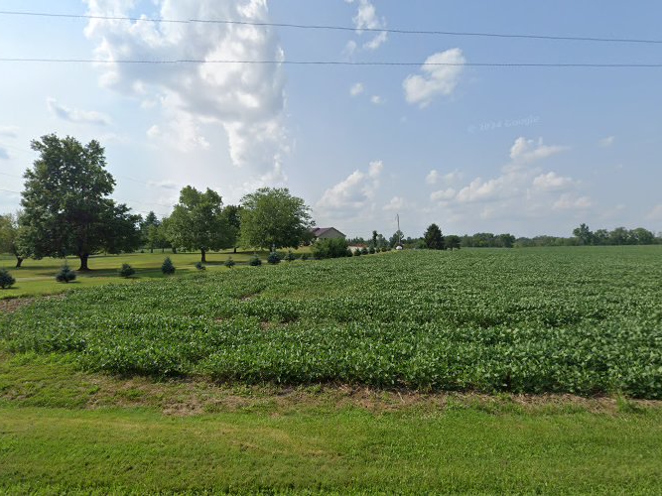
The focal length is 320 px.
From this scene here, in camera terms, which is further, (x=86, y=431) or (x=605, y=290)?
(x=605, y=290)

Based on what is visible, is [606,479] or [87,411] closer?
[606,479]

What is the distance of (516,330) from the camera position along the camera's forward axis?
28.7 feet

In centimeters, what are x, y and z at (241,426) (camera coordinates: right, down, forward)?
(-136, 269, 470)

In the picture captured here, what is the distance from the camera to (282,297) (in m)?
16.1

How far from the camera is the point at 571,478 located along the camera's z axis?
12.4 feet

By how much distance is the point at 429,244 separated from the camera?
82091 mm

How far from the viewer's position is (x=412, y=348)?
740cm

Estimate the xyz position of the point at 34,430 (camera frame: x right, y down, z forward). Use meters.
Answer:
(-4.28, 2.63, 4.23)

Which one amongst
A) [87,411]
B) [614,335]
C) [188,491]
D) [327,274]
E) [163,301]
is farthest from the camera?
[327,274]

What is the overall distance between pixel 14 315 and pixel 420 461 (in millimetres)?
15026

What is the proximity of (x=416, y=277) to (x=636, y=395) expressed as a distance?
54.0 ft

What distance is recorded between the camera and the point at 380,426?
4747mm

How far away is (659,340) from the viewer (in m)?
7.89

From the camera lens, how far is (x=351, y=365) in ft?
21.2

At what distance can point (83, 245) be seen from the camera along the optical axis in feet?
116

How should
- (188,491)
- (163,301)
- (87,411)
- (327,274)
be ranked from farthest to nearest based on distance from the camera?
1. (327,274)
2. (163,301)
3. (87,411)
4. (188,491)

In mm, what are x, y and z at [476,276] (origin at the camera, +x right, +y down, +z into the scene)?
(9908, 1982, 22913)

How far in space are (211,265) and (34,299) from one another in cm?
2947

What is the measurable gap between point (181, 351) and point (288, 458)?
4428mm

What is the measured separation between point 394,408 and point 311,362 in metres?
1.85

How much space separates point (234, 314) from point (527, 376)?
914cm

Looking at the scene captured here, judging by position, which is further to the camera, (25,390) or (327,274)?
(327,274)
